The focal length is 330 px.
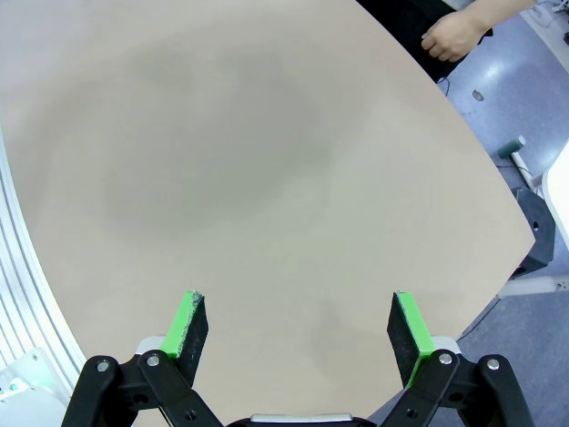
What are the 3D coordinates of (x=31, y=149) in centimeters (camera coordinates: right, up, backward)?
(-34.2, 8.8, -34.5)

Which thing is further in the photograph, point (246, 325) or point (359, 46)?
point (359, 46)

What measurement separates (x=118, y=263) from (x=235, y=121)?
8.48 inches

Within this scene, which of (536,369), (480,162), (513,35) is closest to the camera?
(480,162)

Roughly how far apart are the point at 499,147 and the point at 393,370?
5.470ft

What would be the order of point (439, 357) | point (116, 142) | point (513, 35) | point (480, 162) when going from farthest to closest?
point (513, 35), point (480, 162), point (116, 142), point (439, 357)

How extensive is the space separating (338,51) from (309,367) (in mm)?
420

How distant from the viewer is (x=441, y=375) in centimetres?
7.9

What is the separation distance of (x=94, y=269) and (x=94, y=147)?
15.1 centimetres

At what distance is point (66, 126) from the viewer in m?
0.36

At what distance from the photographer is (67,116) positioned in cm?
36.3

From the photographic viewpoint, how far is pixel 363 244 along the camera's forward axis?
369 mm

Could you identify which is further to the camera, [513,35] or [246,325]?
[513,35]

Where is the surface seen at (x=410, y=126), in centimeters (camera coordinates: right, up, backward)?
(17.2, 12.1, -41.9)

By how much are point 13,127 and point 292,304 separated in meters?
0.46

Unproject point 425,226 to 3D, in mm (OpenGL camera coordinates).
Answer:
(176, -15, -386)

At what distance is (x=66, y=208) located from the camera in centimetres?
33.5

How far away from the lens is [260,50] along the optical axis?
42.1 centimetres

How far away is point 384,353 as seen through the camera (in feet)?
1.12

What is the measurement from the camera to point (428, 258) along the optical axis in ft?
1.23

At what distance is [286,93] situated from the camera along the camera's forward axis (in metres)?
0.41

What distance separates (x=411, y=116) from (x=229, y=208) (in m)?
0.28

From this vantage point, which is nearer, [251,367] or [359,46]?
[251,367]
